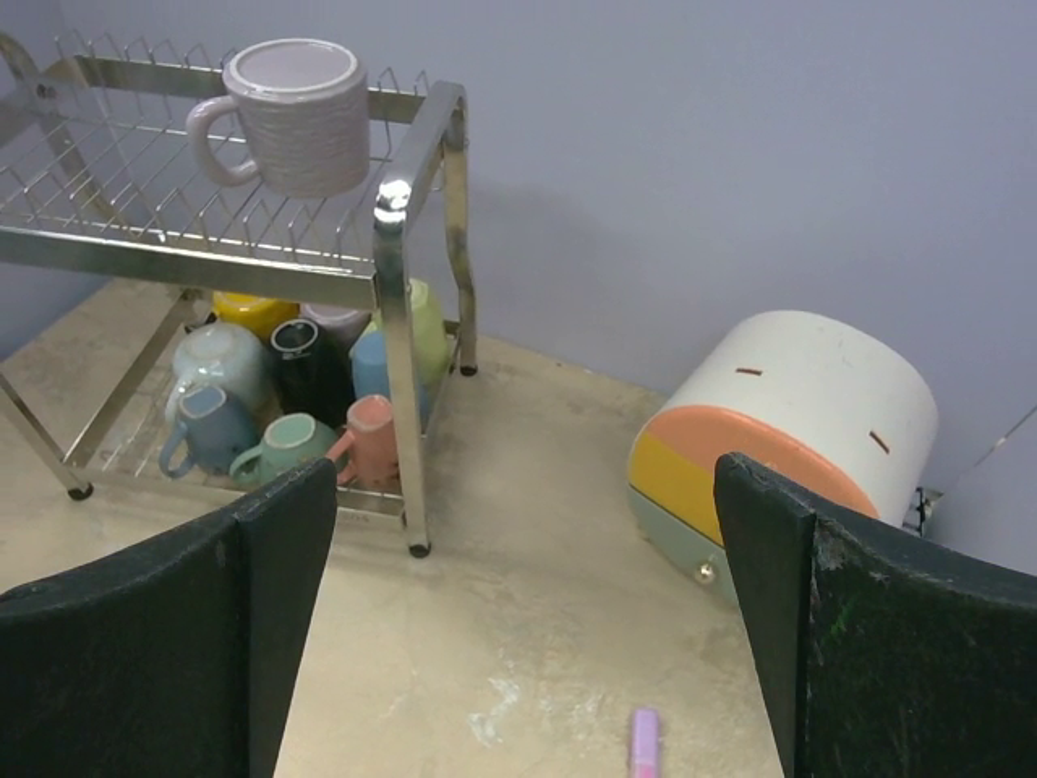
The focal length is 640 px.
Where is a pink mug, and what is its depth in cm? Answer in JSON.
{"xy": [368, 438], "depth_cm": 61.4}
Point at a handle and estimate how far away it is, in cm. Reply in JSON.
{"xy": [206, 112], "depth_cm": 44.4}
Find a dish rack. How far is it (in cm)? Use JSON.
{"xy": [106, 195], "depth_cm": 65.3}
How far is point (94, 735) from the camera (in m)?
0.069
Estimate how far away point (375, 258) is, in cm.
39.4
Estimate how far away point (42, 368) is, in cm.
80.9
